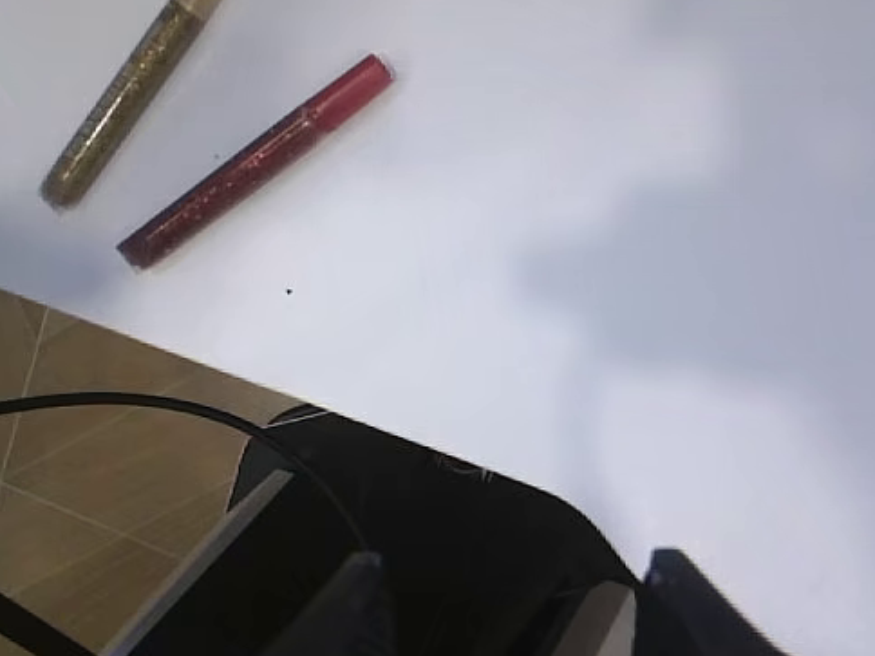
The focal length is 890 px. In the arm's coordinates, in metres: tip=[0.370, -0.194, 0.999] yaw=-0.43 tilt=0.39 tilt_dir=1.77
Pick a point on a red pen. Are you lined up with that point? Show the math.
Red pen: pixel (319, 116)
Where the gripper would land: (632, 399)
Gap right in the picture ≈ -0.121 m
Gap up in the picture ≈ 0.105 m
Picture right, in the arm's axes = (cos(yaw), sin(yaw)) = (cos(-0.43), sin(-0.43)) = (0.909, -0.417)
Picture up, in the arm's axes = (-sin(yaw), cos(yaw)) = (0.417, 0.909)
Move = gap right · picture right + gap up · picture up = -0.121 · (0.909, -0.417) + 0.105 · (0.417, 0.909) = (-0.066, 0.146) m
Target = tip + move = (0.370, -0.194) + (-0.066, 0.146) = (0.304, -0.048) m
Distance to move = √((-0.066)² + 0.146²) = 0.160 m
Lined up (within 0.02 m)? 0.160 ≥ 0.02, so no
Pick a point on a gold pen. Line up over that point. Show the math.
Gold pen: pixel (174, 31)
Where the gripper would land: (632, 399)
Gap right in the picture ≈ -0.182 m
Gap up in the picture ≈ 0.141 m
Picture right, in the arm's axes = (cos(yaw), sin(yaw)) = (cos(-0.43), sin(-0.43)) = (0.909, -0.417)
Picture up, in the arm's axes = (-sin(yaw), cos(yaw)) = (0.417, 0.909)
Move = gap right · picture right + gap up · picture up = -0.182 · (0.909, -0.417) + 0.141 · (0.417, 0.909) = (-0.107, 0.204) m
Target = tip + move = (0.370, -0.194) + (-0.107, 0.204) = (0.263, 0.010) m
Distance to move = √((-0.107)² + 0.204²) = 0.230 m
Lined up already (within 0.02 m)? 0.230 ≥ 0.02, so no
